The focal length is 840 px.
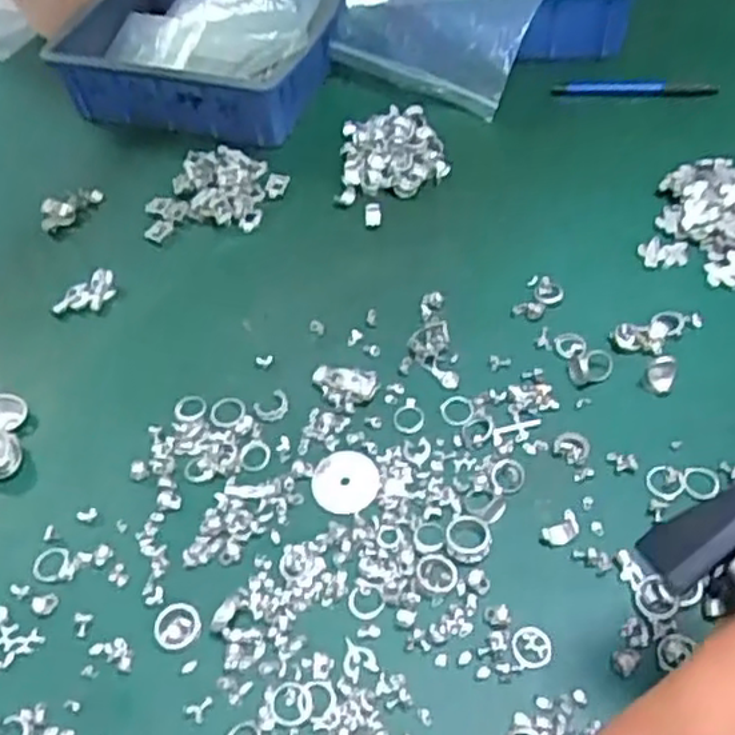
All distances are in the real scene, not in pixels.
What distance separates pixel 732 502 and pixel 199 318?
0.410 m

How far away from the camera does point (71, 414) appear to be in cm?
59.7

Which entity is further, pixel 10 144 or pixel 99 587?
pixel 10 144

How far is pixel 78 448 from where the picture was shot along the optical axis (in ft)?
1.901

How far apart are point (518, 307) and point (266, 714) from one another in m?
0.325

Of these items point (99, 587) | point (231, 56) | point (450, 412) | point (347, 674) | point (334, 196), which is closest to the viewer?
point (347, 674)

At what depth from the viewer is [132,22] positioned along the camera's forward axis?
32.20 inches

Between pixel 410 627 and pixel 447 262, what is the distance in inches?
11.60

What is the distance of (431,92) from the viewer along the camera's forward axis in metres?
0.773

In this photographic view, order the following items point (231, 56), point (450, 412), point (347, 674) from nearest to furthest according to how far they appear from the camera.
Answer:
1. point (347, 674)
2. point (450, 412)
3. point (231, 56)

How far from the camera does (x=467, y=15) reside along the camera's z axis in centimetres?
77.2

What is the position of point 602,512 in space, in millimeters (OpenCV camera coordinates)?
(141, 87, 506)

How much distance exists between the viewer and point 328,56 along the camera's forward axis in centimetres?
79.7

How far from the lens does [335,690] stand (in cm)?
45.6

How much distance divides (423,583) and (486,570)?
0.037 m

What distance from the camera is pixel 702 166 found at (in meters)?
0.666

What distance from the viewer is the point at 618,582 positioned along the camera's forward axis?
482mm

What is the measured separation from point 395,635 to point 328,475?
113 mm

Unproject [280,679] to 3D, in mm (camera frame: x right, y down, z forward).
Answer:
(-48, 172, 462)

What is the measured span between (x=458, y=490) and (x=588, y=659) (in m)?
0.123

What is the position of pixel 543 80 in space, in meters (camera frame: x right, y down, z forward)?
(0.165, -0.269, 0.784)

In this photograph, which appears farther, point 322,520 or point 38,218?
point 38,218

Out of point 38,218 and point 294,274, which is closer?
point 294,274
